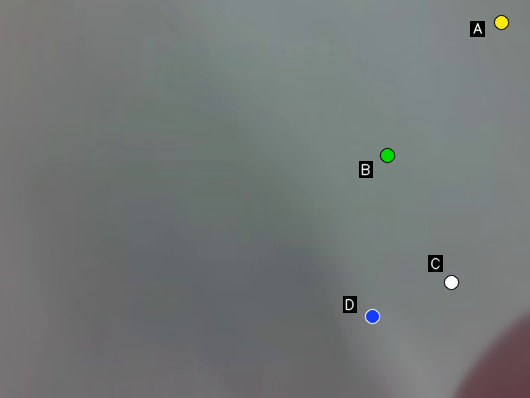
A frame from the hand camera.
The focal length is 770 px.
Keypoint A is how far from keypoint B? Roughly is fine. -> 7 centimetres
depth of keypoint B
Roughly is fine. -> 29 centimetres
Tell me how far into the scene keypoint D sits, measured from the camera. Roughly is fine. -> 28 centimetres
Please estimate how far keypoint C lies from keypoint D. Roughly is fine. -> 3 centimetres
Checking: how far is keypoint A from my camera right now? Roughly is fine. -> 31 centimetres
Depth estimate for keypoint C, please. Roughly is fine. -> 29 centimetres
